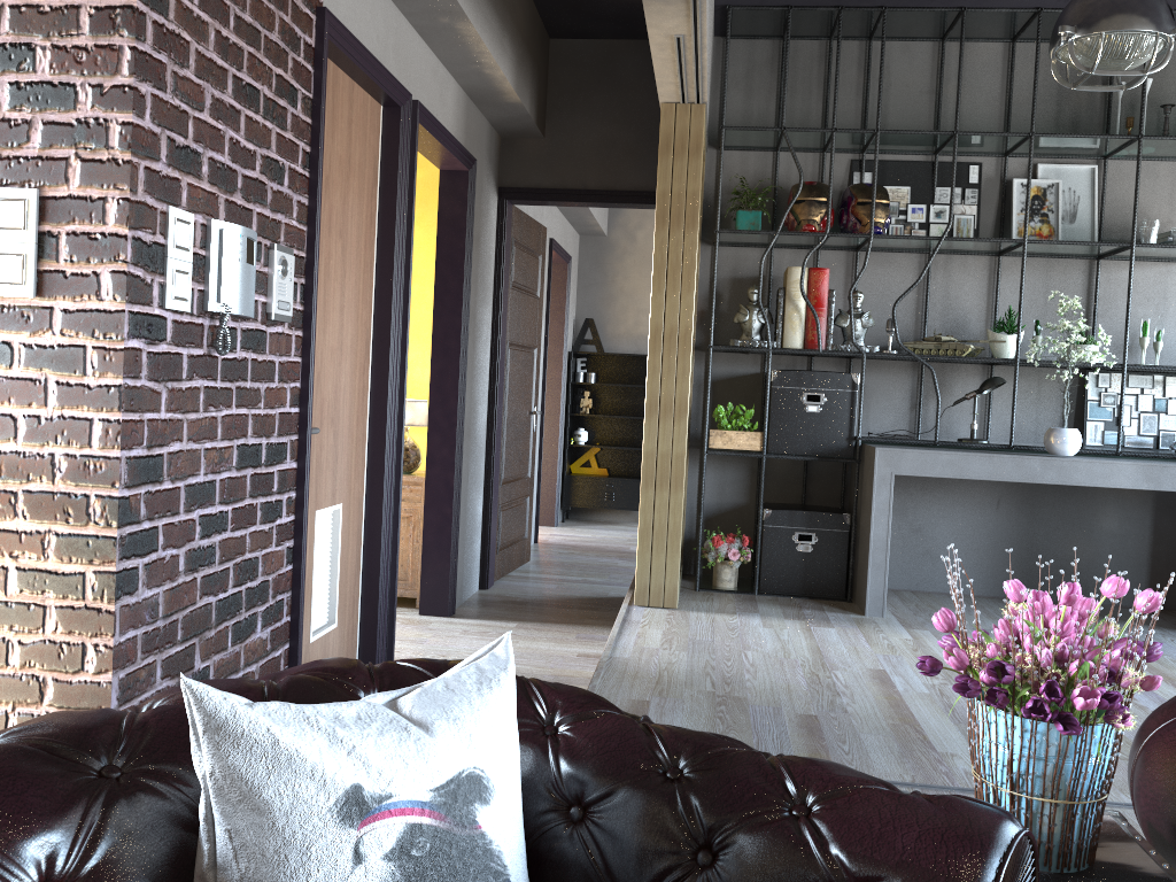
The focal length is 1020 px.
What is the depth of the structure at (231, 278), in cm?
291.2
